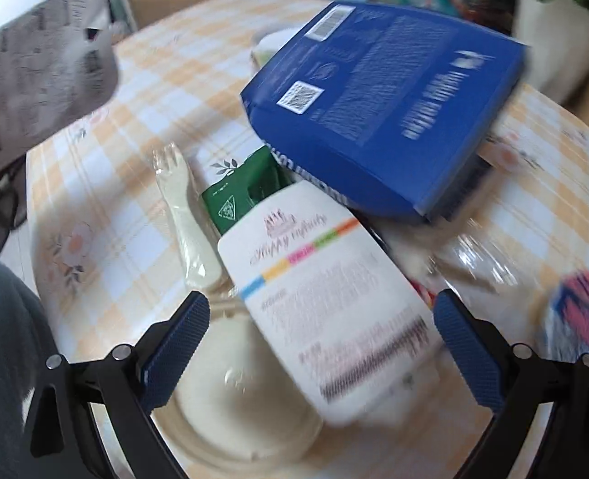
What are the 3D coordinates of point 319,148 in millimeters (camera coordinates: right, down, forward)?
(12, -44, 131)

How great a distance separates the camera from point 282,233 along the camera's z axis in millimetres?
140

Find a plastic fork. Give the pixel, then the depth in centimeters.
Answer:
(186, 216), 15.9 centimeters

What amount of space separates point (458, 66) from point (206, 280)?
174mm

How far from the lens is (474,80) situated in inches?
3.76

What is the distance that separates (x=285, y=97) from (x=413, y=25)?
0.093 metres

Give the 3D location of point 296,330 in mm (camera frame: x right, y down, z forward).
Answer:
(0, 41, 122)

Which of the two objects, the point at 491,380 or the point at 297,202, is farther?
the point at 297,202

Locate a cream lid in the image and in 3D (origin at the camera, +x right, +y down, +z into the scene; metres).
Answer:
(241, 425), at (-0.030, 0.097, 0.121)

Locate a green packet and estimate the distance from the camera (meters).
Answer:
[250,193], 0.159 meters

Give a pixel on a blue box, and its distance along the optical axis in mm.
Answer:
(391, 107), 116 mm

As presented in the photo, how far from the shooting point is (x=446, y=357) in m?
0.126

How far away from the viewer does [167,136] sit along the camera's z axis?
0.217 meters

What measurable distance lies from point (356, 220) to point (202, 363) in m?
0.113

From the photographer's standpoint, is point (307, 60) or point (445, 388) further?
point (307, 60)

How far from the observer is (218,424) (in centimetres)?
12.1

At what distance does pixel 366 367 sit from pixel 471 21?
19.47 inches

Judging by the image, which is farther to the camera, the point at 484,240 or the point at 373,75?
the point at 484,240

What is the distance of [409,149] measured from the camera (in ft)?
0.349

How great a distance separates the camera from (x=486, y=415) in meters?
0.107

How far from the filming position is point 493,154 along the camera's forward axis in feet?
0.614
